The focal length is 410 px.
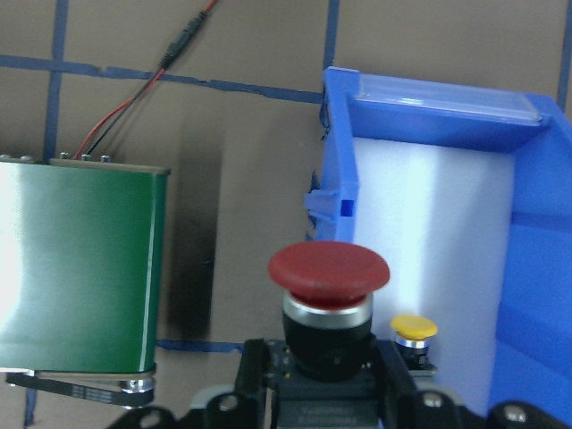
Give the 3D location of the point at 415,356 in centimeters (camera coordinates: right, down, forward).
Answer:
(10.2, 12.0, 34.2)

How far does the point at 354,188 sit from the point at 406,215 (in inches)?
5.28

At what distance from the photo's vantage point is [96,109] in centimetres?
36.0

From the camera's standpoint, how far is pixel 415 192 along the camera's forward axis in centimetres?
36.7

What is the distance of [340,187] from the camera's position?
253 millimetres

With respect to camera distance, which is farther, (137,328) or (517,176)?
(517,176)

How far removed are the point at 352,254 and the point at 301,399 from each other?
5.0cm

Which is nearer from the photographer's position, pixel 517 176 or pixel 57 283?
pixel 57 283

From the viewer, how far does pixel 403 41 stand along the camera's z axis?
1.261 feet

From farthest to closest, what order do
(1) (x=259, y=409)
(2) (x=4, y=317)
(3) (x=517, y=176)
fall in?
1. (3) (x=517, y=176)
2. (2) (x=4, y=317)
3. (1) (x=259, y=409)

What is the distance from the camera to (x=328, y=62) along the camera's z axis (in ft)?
1.242

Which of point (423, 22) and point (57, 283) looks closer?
point (57, 283)

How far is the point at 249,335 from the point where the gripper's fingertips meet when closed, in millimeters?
239

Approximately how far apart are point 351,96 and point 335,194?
0.325 feet

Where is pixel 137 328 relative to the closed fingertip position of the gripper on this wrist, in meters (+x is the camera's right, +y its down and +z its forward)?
(-0.126, 0.028, 0.150)

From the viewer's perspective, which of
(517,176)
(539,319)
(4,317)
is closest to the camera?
(4,317)

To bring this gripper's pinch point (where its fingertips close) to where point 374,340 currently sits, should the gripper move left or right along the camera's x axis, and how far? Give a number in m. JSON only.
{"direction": "right", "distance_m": 0.019}

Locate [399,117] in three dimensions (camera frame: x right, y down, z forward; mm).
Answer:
(87, -76, 332)

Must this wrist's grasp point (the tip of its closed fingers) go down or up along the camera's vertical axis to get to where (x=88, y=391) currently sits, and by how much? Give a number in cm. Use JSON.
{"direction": "down", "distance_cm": 7.7}

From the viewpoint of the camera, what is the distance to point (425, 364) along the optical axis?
0.348 meters

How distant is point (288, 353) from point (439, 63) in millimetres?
340

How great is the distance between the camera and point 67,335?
0.304m

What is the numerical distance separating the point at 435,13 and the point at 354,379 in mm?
366

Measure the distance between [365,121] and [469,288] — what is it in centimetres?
18.1

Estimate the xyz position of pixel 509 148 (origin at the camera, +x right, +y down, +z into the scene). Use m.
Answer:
(0.196, -0.056, 0.369)

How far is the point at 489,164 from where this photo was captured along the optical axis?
372mm

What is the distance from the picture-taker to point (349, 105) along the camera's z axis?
318mm
